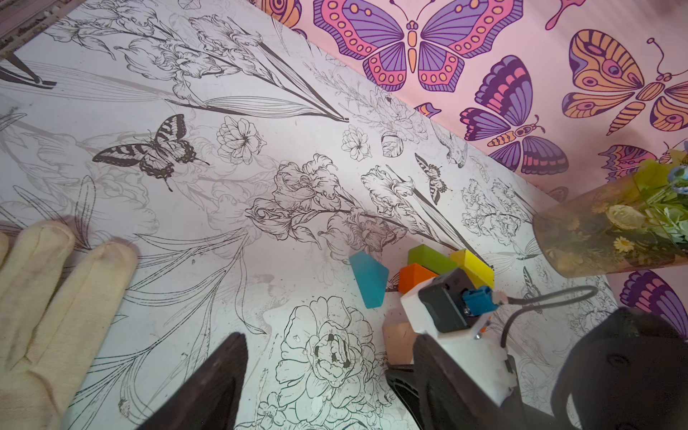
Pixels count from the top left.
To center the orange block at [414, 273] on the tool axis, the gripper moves 9.9 cm right and 10.9 cm down.
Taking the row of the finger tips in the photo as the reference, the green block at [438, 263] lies above it.
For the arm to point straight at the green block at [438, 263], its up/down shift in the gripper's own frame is 11.3 cm down.
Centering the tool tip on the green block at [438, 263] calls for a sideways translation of 13.9 cm right.
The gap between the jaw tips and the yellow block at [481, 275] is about 33.3 cm.
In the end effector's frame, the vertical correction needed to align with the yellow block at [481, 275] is 14.7 cm down.
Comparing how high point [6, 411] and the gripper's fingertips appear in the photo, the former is lower.
